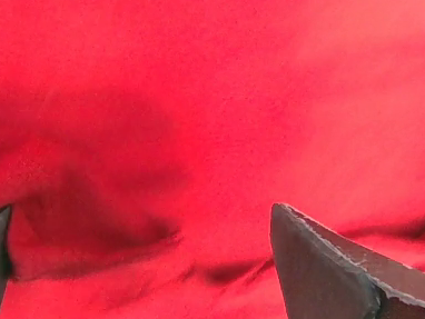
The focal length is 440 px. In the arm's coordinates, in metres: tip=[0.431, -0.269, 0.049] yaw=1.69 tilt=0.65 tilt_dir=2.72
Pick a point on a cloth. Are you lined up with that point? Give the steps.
Cloth: pixel (159, 114)
Where the gripper would land if lowered vertically: (117, 180)
Error right in the picture ~ 0.017 m
Error up in the picture ~ 0.026 m
Picture right, in the arm's axes = (cos(yaw), sin(yaw)) = (cos(1.69), sin(1.69)) = (-0.119, 0.993)
Picture up, in the arm's axes = (-sin(yaw), cos(yaw)) = (-0.993, -0.119)
Move = error right * picture right + error up * picture up = 0.017 * (-0.119, 0.993) + 0.026 * (-0.993, -0.119) = (-0.028, 0.014) m
Goal = tip + move = (0.431, -0.269) + (-0.028, 0.014) = (0.403, -0.255) m
Length of the move = sqrt((-0.028)**2 + 0.014**2) = 0.031 m
Lined up (within 0.02 m)? 0.031 >= 0.02, so no
